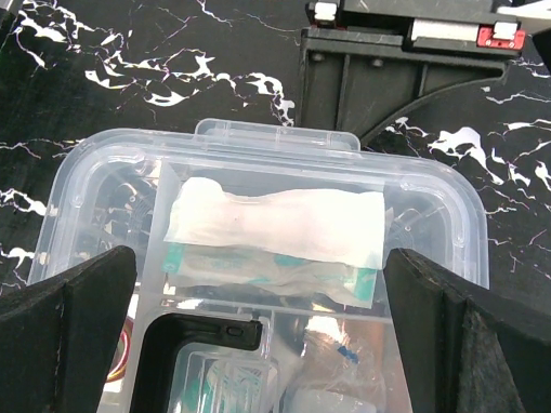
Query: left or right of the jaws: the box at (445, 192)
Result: right
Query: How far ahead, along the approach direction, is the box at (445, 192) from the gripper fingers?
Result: 0.026 m
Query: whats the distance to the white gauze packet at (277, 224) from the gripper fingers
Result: 0.022 m
